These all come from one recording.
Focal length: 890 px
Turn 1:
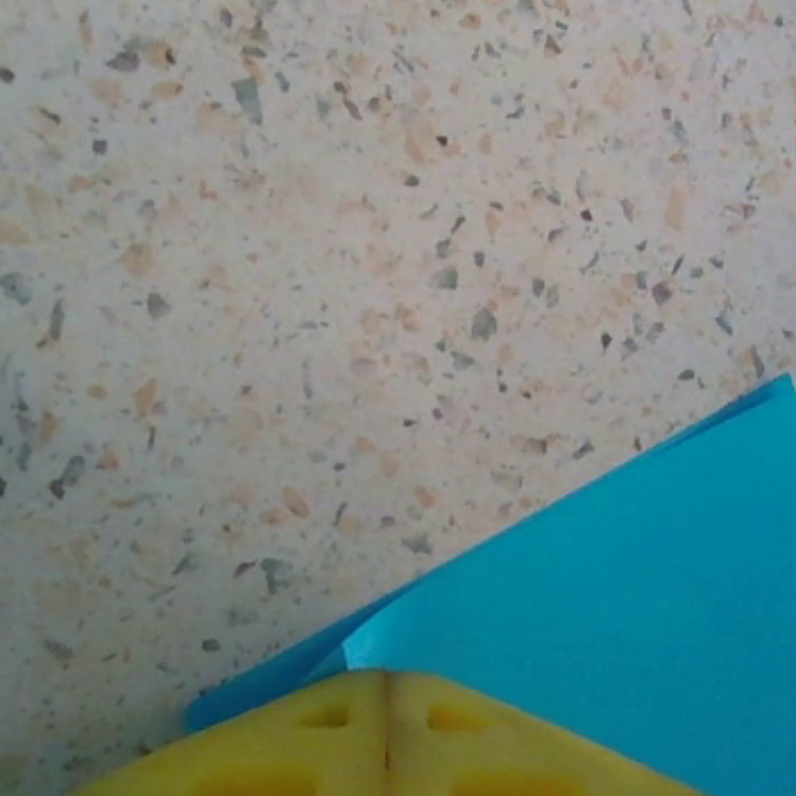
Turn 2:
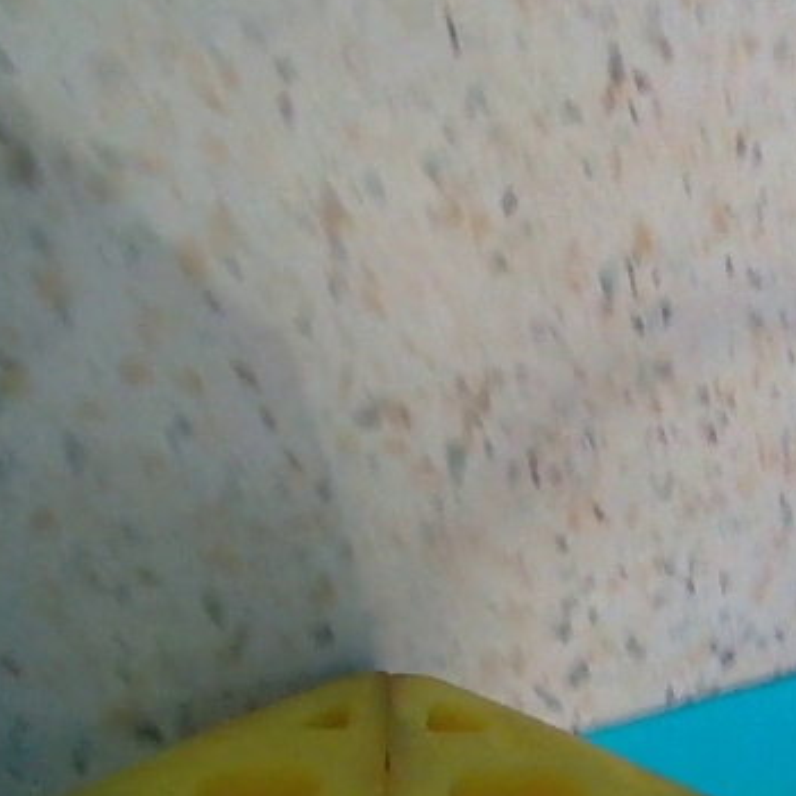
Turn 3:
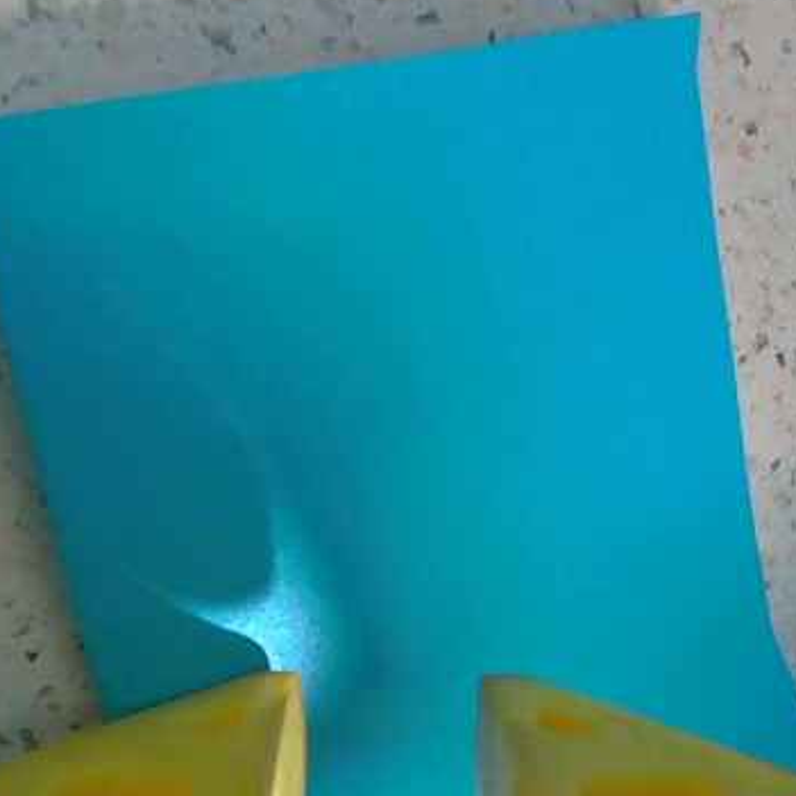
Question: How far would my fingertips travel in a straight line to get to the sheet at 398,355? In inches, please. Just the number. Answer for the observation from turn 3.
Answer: 1.6

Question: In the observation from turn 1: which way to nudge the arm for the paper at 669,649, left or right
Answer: right

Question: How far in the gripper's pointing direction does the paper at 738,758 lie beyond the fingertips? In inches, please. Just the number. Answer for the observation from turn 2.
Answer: 1.0

